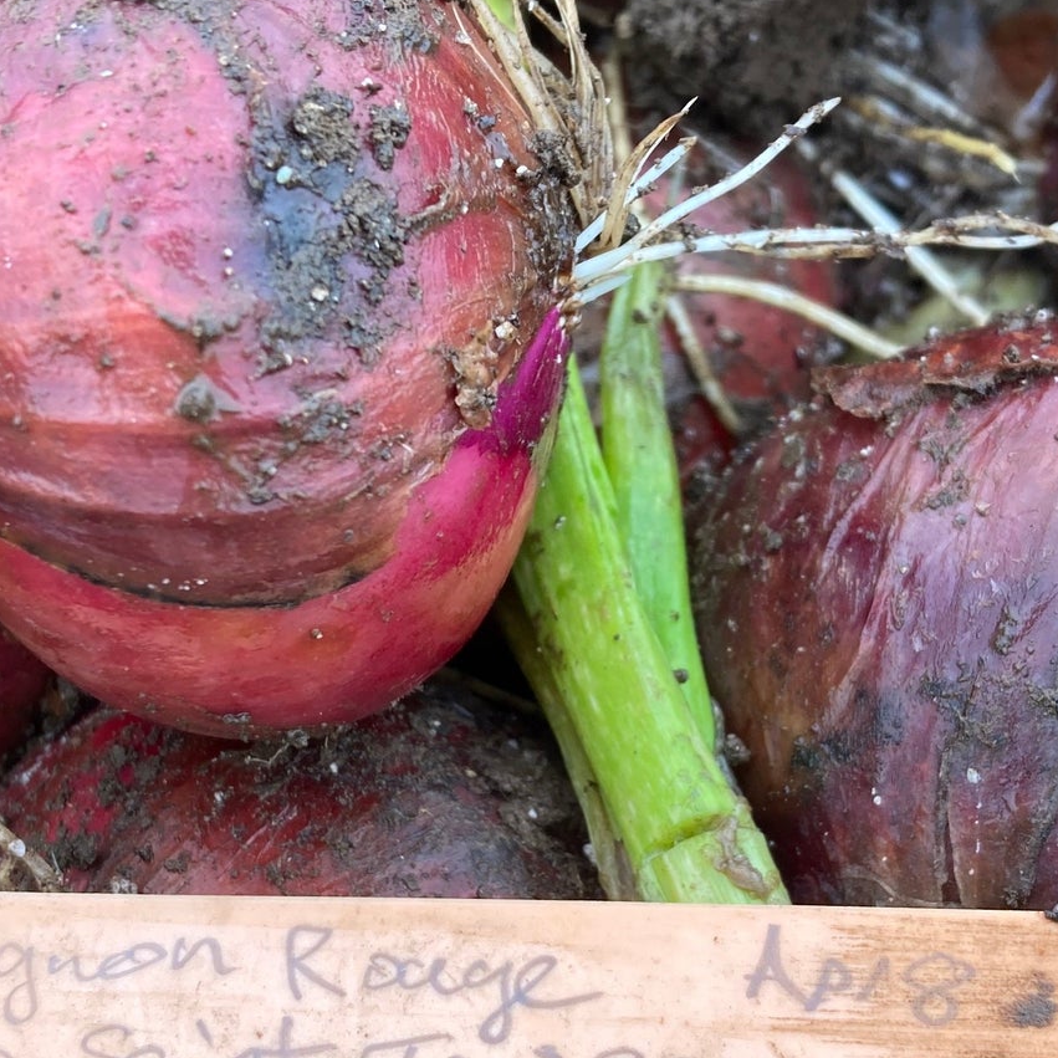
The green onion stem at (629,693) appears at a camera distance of 20.7 centimetres.
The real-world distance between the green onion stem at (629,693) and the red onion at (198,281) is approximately 6.4 centimetres.
